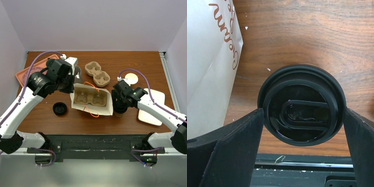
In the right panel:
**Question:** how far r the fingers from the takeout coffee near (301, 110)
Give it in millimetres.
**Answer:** 4 mm

